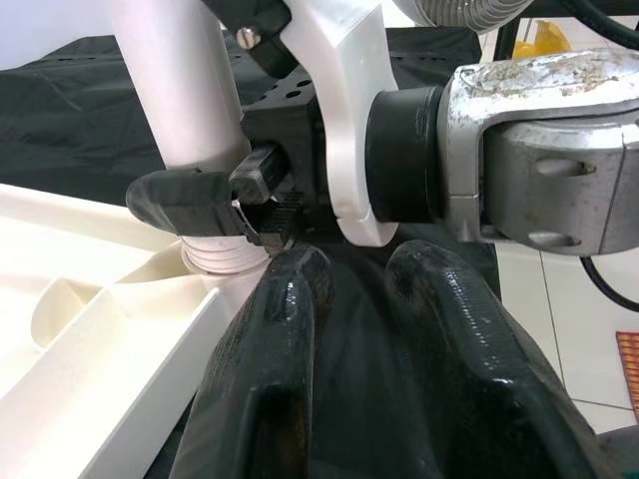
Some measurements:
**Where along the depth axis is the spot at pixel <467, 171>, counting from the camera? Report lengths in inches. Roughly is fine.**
4 in.

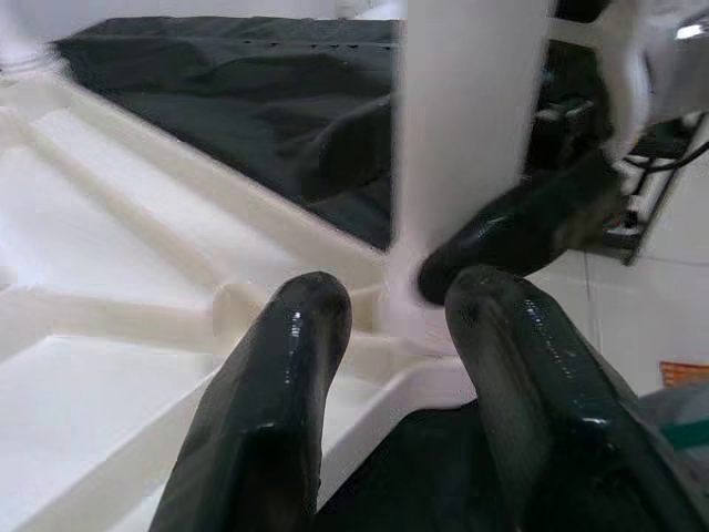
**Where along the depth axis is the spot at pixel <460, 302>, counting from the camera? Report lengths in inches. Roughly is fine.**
4 in.

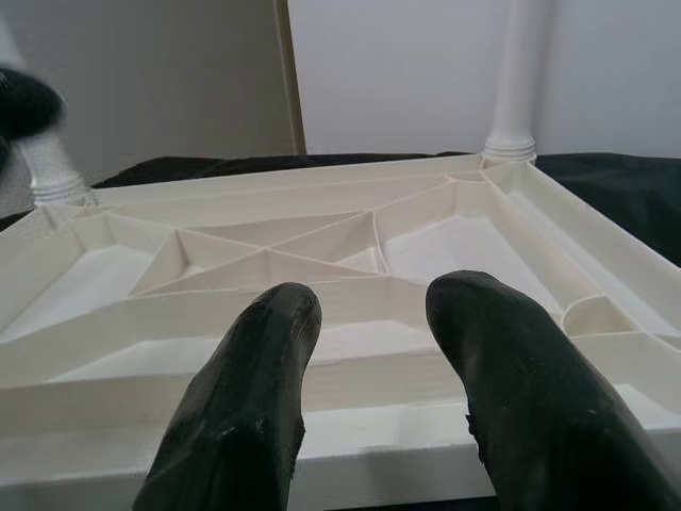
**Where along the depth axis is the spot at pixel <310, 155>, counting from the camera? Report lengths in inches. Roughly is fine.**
26 in.

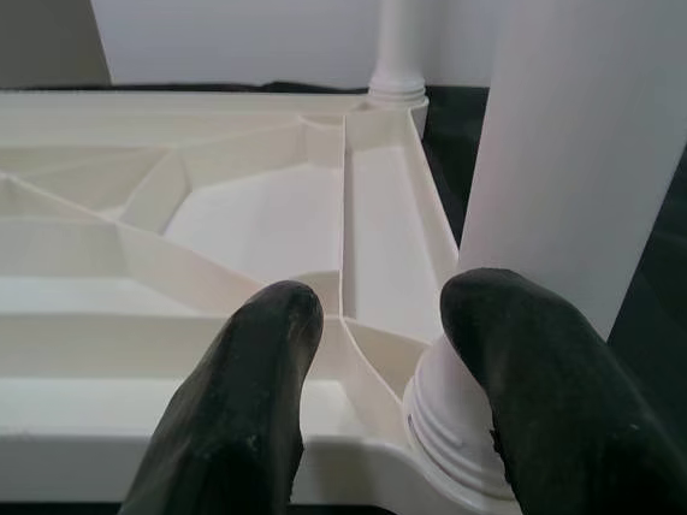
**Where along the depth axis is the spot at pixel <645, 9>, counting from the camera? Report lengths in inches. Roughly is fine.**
3 in.

